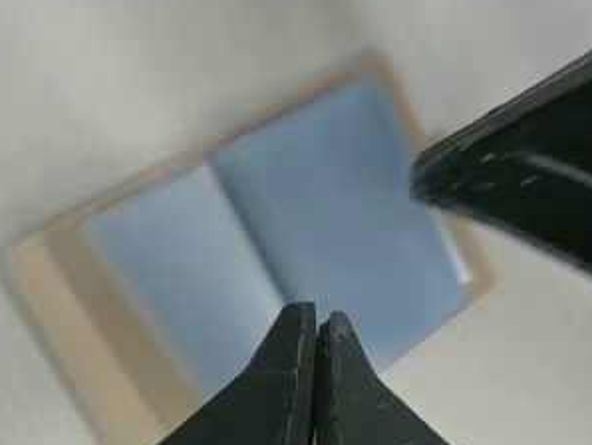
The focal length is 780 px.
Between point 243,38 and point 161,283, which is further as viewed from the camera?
point 243,38

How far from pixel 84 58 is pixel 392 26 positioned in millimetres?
119

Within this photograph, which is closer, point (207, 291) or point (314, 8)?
point (207, 291)

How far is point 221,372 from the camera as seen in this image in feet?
0.868

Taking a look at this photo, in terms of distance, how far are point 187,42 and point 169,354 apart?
0.354ft

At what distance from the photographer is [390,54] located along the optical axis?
303 millimetres

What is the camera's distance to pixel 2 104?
248mm

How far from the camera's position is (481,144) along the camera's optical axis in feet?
0.684

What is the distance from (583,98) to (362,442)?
133 mm

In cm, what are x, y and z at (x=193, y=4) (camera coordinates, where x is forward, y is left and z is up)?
(27.4, 3.6, 7.7)

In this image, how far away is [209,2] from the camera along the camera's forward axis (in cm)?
27.7

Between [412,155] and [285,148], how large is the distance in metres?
0.054

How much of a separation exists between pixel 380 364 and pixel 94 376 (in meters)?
0.104

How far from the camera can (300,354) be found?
116mm

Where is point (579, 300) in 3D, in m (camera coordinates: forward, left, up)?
(0.331, -0.122, -0.034)

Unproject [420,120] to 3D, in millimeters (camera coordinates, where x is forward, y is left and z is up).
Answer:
(306, -49, 40)

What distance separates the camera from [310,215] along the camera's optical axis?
0.281 metres

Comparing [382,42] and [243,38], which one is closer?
[243,38]

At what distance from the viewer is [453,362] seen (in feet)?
0.999

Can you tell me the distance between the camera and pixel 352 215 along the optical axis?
0.288m

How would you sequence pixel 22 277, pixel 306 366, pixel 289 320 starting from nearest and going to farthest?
pixel 306 366 < pixel 289 320 < pixel 22 277

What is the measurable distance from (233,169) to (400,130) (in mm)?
71

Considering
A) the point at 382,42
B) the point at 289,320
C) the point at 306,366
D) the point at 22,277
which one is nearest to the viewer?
the point at 306,366
